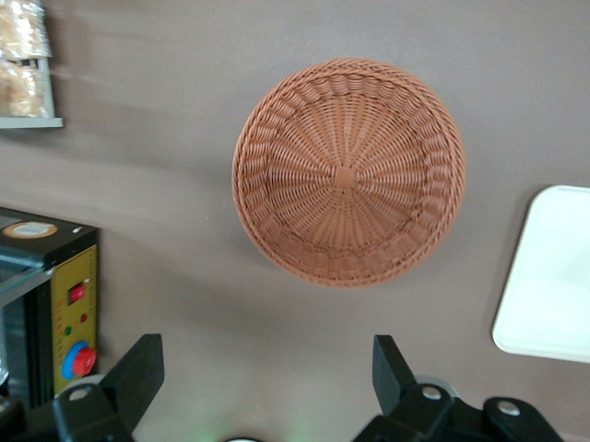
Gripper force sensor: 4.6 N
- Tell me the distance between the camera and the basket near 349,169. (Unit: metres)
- 0.482 m
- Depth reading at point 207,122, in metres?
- 0.500 m
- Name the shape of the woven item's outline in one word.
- Round
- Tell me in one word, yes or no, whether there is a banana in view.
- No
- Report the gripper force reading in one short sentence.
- The gripper force sensor reads 4.6 N.
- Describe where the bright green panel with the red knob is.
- The panel with the red knob is yellow, not bright green, and it's on the machine at the left.
